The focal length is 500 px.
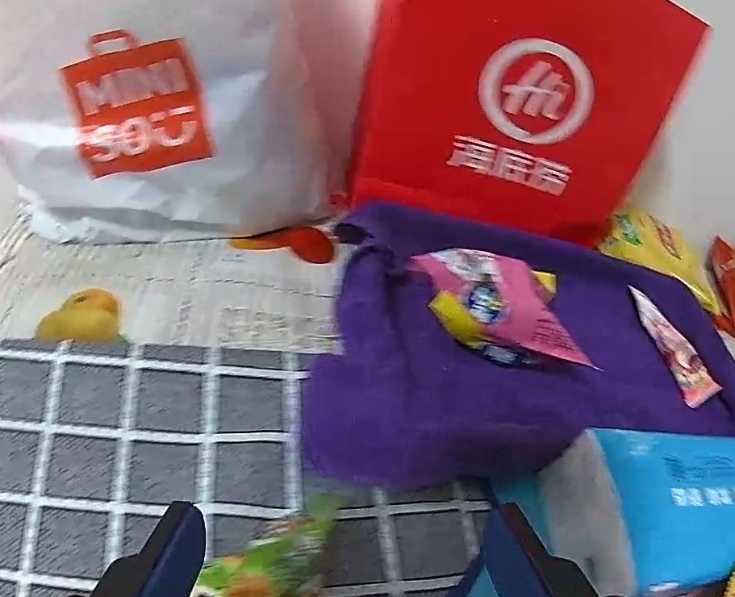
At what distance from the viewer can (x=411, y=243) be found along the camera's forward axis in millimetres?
388

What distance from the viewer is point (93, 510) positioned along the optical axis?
0.606 ft

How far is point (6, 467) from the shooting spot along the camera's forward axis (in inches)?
7.23

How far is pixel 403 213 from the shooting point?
0.380 meters

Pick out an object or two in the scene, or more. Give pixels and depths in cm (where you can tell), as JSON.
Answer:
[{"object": "white plastic bag", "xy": [127, 56], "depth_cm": 24.4}, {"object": "green snack packet", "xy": [265, 596]}, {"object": "grey checked cover", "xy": [29, 467], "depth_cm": 18.8}]

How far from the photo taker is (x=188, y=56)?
25.1 centimetres

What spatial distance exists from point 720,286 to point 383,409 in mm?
586

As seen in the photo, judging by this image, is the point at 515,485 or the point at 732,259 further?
the point at 732,259

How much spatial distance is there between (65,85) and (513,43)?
0.959 feet

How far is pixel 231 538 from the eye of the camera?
0.192 meters

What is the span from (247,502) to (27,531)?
107mm

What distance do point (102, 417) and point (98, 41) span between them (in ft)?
0.707

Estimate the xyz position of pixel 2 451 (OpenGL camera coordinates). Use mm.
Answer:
(-180, -68, -188)

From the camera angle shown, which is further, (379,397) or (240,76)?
(240,76)

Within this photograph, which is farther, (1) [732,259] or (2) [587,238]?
(1) [732,259]

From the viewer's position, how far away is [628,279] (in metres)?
0.416

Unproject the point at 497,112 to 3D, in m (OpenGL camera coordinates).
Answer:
(0.095, 0.139, -0.341)

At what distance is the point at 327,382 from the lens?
233 millimetres
